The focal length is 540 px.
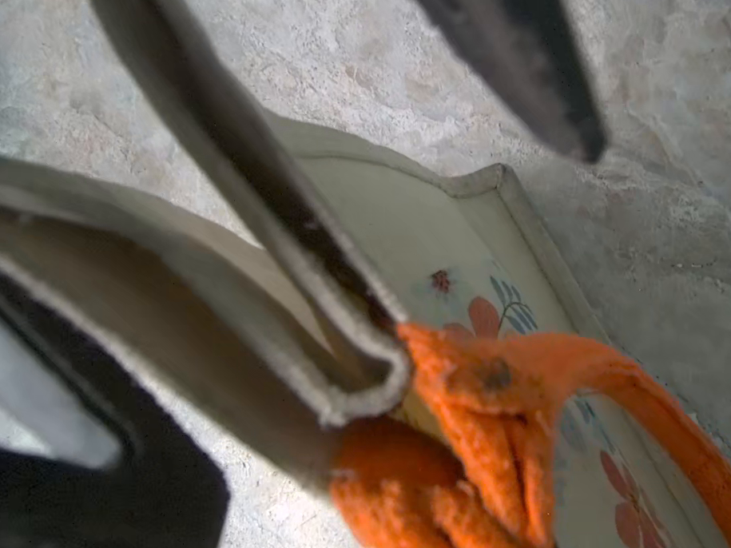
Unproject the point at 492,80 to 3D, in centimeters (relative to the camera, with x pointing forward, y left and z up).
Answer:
(6.8, -1.7, 2.4)

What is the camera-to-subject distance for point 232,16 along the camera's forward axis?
1.234 feet

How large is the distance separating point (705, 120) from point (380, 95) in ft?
0.635

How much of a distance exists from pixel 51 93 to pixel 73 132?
0.034m

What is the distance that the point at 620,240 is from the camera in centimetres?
27.7

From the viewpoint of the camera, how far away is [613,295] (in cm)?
27.4

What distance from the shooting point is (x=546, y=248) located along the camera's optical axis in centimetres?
28.9

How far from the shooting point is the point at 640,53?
0.942ft

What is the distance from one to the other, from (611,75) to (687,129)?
0.174ft

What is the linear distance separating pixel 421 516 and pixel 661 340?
0.793 ft

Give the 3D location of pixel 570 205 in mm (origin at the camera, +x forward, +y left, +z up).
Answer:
(288, -118, 37)

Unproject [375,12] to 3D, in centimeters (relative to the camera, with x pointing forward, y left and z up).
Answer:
(34.5, -0.9, 15.8)

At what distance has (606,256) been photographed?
278mm

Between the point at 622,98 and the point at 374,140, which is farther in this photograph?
the point at 374,140

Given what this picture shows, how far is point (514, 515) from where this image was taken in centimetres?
7.0

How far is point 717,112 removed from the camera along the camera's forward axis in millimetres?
268

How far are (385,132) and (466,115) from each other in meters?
0.051

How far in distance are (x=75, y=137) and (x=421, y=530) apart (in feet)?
1.304

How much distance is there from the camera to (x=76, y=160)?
39.8 cm
